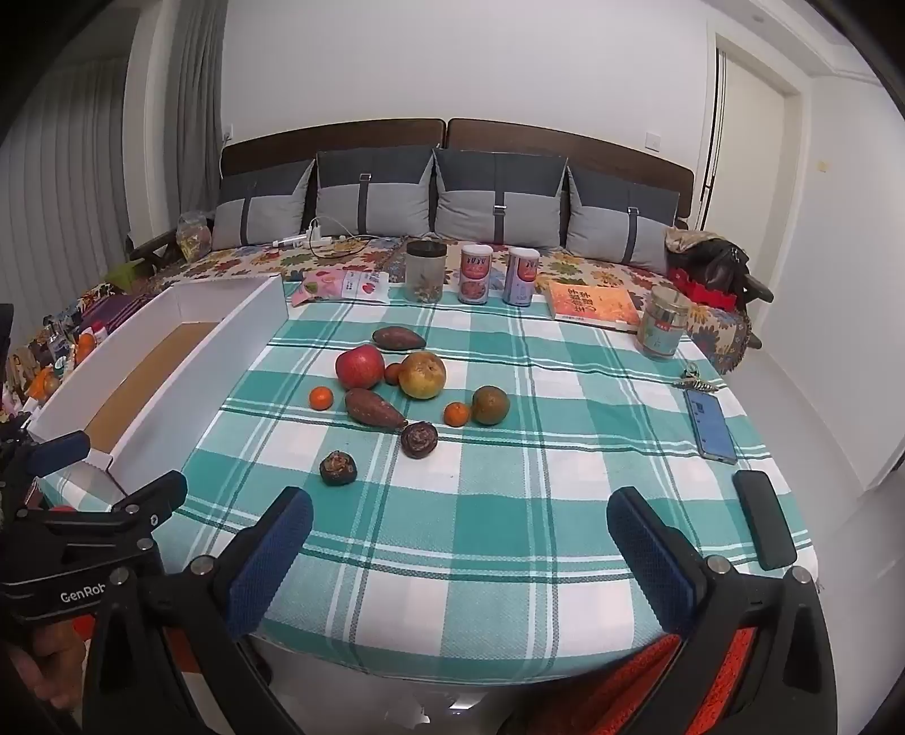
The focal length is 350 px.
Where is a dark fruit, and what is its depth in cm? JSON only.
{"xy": [337, 467], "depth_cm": 34.6}
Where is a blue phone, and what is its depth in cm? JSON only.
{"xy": [709, 424], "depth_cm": 45.0}
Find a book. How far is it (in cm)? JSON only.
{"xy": [594, 305], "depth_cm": 71.0}
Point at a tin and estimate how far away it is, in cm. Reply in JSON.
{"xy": [662, 322], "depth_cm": 56.1}
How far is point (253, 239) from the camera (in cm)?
134.6
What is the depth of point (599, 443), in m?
0.426
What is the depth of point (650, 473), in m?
0.386
